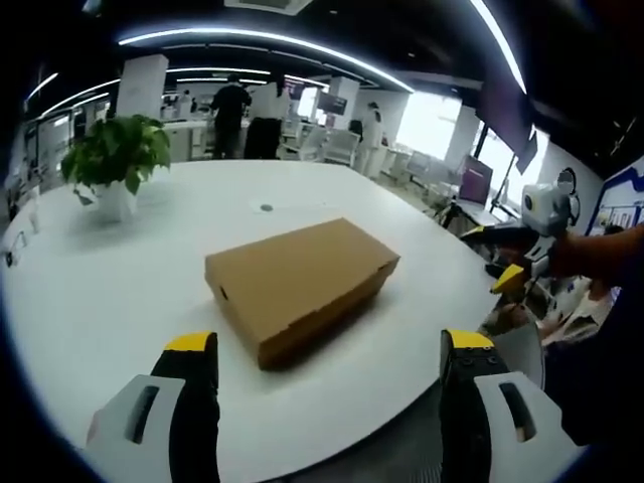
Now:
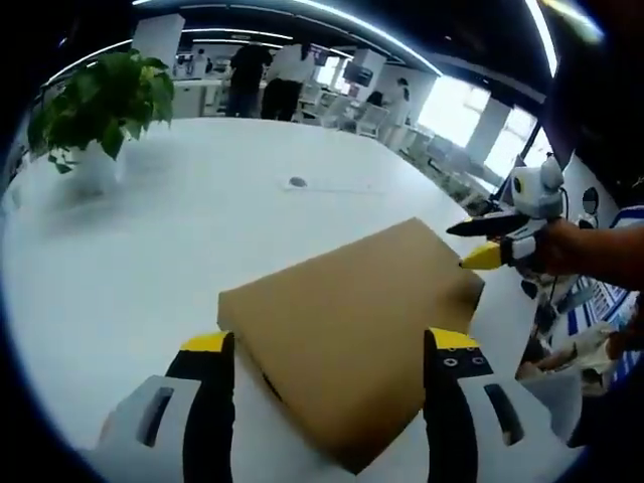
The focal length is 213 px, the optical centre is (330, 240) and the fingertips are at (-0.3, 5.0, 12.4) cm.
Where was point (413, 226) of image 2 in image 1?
[343, 224]
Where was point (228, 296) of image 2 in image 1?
[212, 258]
